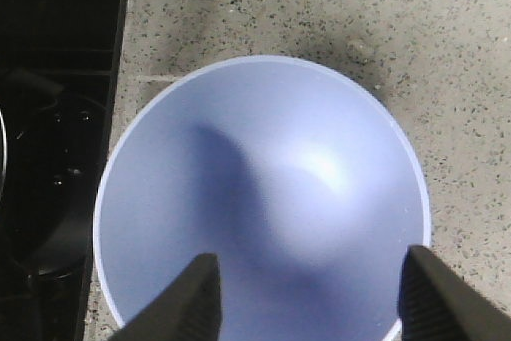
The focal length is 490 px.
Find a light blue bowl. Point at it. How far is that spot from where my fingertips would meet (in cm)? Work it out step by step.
Where the fingertips would meet: pixel (316, 285), depth ≈ 11.7 cm
Light blue bowl: pixel (266, 163), depth ≈ 27.9 cm
Forward = object depth - fingertip depth = 27.9 - 11.7 = 16.2 cm
Right of the fingertips ≈ -2.8 cm
Down from the fingertips ≈ -2.6 cm
Distance = sqrt(forward^2 + right^2 + down^2) = sqrt(16.2^2 + (-2.8)^2 + (-2.6)^2) = 16.6 cm
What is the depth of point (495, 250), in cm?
26.6
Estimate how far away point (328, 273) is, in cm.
26.2
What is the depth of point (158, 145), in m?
0.241
